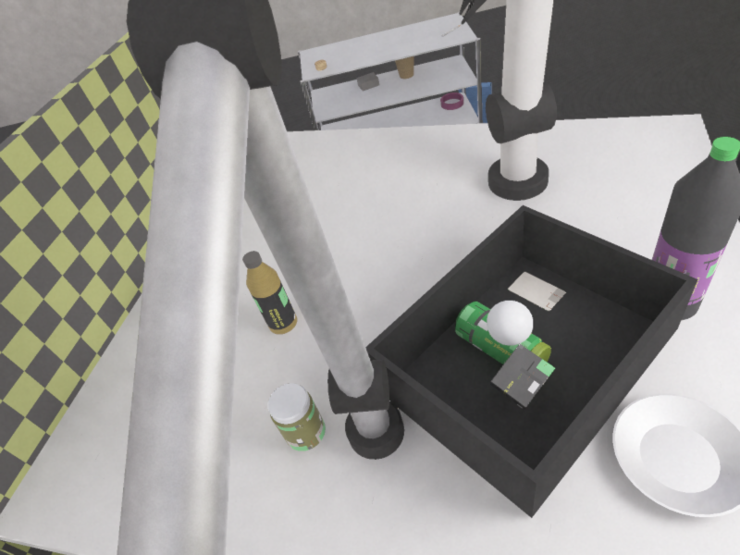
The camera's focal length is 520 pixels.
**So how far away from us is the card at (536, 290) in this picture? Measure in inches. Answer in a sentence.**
The depth of the card at (536, 290) is 37.3 inches.

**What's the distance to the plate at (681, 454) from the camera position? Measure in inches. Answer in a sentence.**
In camera coordinates, the plate at (681, 454) has a depth of 28.2 inches.

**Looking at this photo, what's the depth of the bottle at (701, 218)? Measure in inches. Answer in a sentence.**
The camera's distance to the bottle at (701, 218) comes out to 27.8 inches.

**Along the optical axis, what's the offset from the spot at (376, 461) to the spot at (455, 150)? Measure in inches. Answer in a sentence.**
Relative to the spot at (376, 461), the spot at (455, 150) is further back by 19.7 inches.

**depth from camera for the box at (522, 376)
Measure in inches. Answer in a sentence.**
Seen from the camera, the box at (522, 376) lies at a depth of 29.6 inches.

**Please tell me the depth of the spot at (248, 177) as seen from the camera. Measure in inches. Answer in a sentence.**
The spot at (248, 177) has a depth from the camera of 15.5 inches.

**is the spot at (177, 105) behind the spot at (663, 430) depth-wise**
no

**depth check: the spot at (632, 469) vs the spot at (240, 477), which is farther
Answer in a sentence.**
Of the spot at (632, 469) and the spot at (240, 477), the one sitting further away is the spot at (240, 477).

